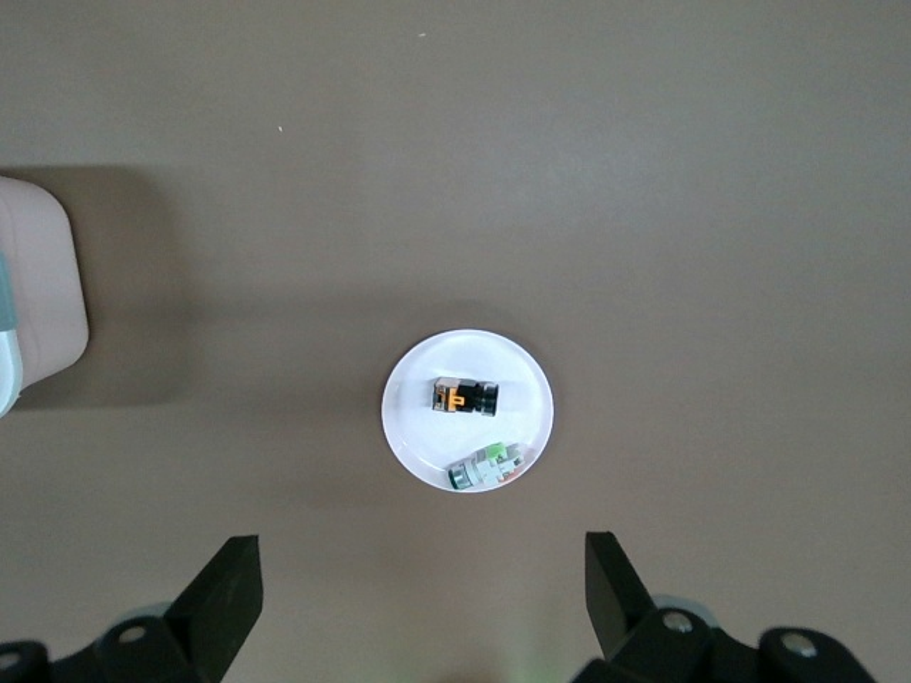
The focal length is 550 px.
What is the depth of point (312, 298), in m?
0.588
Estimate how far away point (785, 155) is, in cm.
55.1
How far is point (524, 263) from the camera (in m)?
0.578
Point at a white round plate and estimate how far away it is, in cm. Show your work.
Location: (429, 440)
Endpoints: (382, 411), (553, 411)
Size in the image = 553 - 382 = 171 px
Actual size: about 18.6 cm
Distance = focal length * actual size / size in the image = 550 * 18.6 / 171 = 59.8 cm
